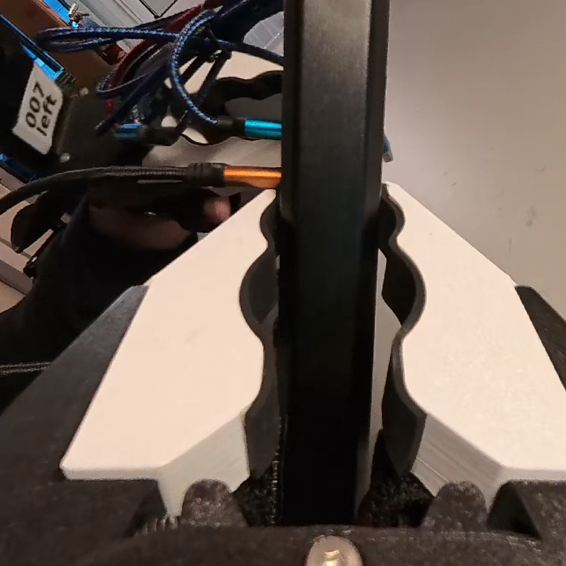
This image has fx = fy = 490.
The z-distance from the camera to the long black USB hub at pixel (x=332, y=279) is 12 cm.
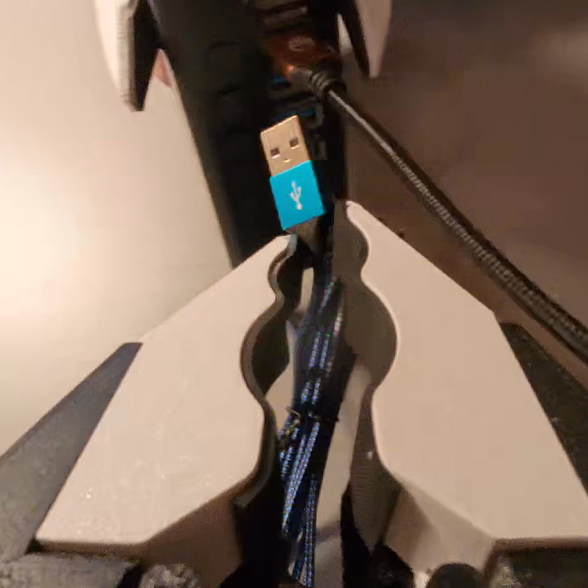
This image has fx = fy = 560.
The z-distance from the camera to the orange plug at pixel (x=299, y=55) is 14 cm.
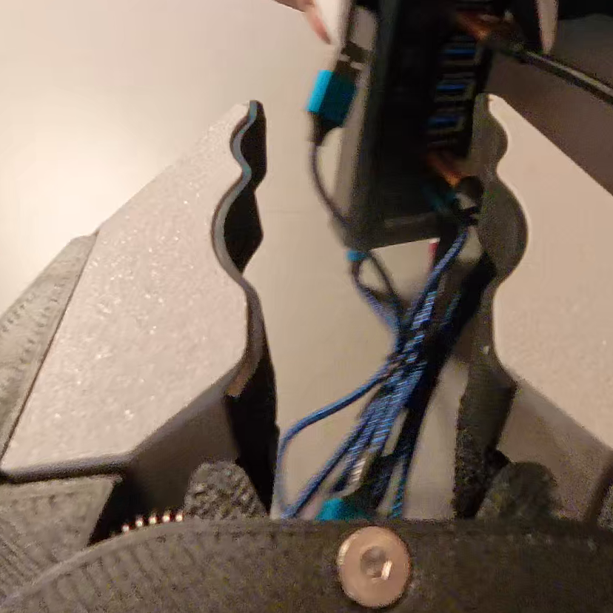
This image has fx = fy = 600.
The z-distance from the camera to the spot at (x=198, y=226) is 10 cm.
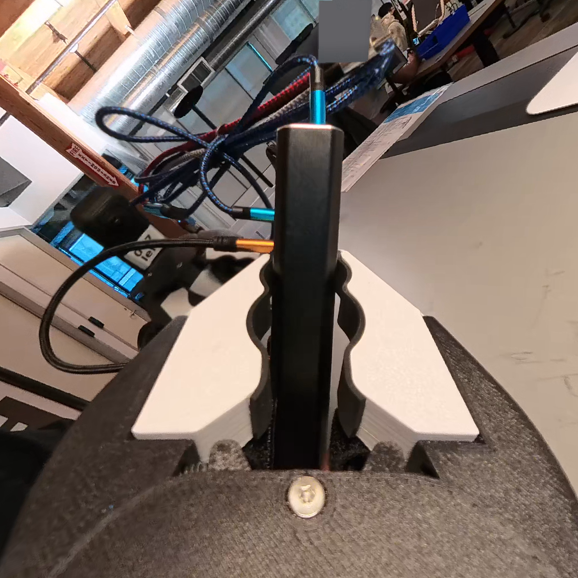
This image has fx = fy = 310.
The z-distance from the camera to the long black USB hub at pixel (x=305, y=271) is 12 cm.
